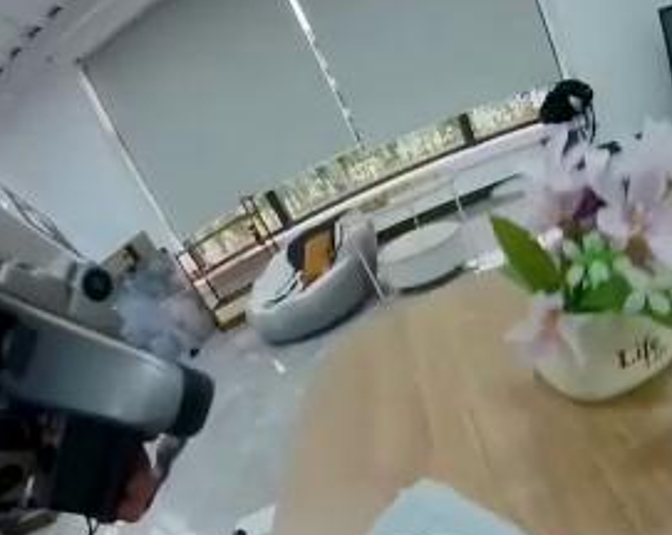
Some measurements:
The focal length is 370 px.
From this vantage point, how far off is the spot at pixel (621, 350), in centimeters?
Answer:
21.8 cm
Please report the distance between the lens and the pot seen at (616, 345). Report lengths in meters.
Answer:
0.219 m
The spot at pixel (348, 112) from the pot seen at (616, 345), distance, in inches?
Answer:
127.9 in
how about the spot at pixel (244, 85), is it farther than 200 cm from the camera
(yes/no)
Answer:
yes
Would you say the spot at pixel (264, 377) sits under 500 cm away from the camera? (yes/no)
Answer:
yes
